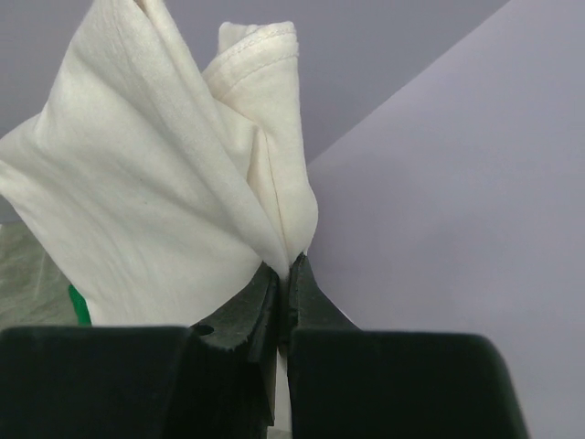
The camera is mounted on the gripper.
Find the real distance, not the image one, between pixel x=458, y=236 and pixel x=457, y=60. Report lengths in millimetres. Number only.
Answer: 168
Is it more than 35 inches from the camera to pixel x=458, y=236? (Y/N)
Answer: N
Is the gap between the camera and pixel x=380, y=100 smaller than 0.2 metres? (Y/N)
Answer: N
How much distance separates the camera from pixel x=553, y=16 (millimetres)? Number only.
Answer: 272
